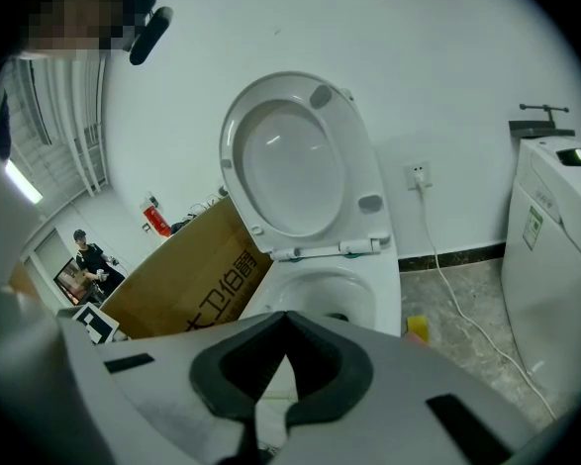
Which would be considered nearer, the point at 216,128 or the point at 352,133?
the point at 352,133

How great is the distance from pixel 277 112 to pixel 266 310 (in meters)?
0.466

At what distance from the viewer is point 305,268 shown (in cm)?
39.2

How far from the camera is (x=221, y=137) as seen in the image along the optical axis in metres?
0.313

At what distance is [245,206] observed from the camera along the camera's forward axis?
1.267ft

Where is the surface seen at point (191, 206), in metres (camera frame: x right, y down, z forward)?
(-0.724, -0.195, 0.968)

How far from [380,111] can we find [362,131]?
0.830 ft

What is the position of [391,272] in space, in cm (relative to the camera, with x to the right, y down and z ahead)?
(19.5, 7.7, 25.1)

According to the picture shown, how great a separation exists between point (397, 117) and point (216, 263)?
0.683 meters

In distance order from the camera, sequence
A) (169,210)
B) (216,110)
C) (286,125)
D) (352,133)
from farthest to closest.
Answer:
(169,210)
(216,110)
(286,125)
(352,133)

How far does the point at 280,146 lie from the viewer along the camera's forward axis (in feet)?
0.924

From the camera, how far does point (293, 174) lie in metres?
0.302

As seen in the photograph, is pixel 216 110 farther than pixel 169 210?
No

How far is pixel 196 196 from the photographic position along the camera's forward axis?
2.861ft

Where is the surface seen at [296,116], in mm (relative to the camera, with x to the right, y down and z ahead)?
(11, -213, 234)

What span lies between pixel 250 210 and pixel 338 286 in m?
0.308

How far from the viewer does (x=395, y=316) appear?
187 mm

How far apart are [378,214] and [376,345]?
0.239 metres

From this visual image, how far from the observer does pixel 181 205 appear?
3.353ft

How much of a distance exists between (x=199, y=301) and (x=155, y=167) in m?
1.180

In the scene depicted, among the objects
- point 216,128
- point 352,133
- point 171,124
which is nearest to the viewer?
point 352,133

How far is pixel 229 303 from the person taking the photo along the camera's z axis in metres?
0.432

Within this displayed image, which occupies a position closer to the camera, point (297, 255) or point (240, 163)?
point (240, 163)
